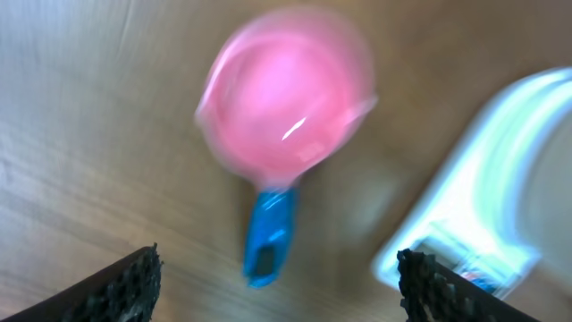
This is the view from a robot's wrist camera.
Query: how much the gripper must go left-right, up-down and front-back for touching the pink scoop near (x=289, y=97)? Round it. Use a full sentence.
Result: The fingertips will meet the pink scoop near (x=289, y=97) after a gripper-frame move of 0 centimeters right, 3 centimeters up and 9 centimeters forward.
Query: What's the forward offset of the blue handle near (x=271, y=228) from the fingertips along the tool axis? Round it. Use a full sentence.
Result: Measured along the approach axis, the fingertips are short of the blue handle near (x=271, y=228) by 6 centimeters.
